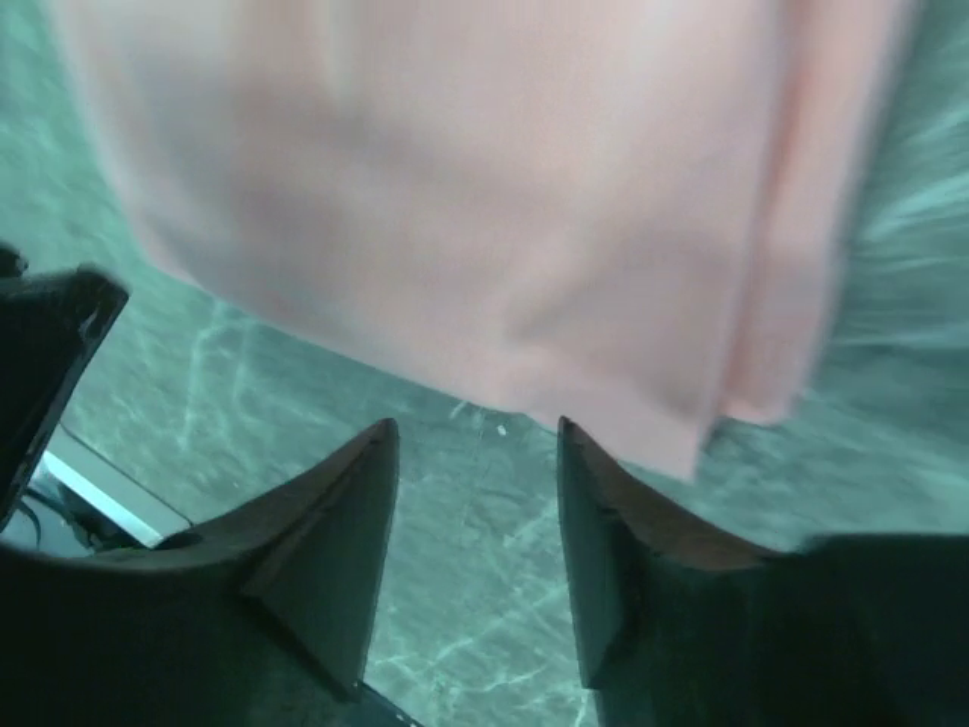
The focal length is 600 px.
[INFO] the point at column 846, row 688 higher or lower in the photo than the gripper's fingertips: Lower
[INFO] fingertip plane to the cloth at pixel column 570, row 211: 0.04 meters
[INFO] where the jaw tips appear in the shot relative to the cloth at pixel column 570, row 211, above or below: Below
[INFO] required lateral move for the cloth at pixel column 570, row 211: Right
